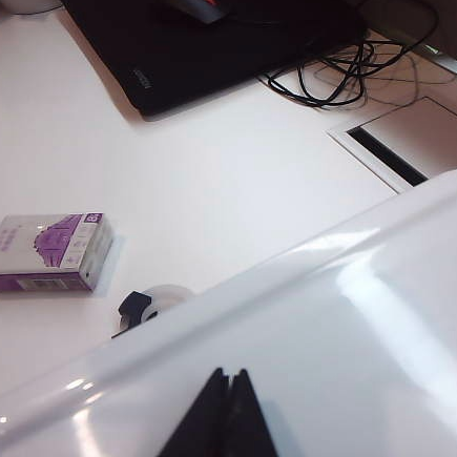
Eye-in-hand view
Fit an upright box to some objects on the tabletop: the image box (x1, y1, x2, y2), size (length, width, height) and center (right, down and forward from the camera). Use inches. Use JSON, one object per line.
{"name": "white tape roll", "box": [141, 285, 194, 323], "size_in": [1.4, 1.1, 0.6], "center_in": [-1.7, 1.8, 12.9]}

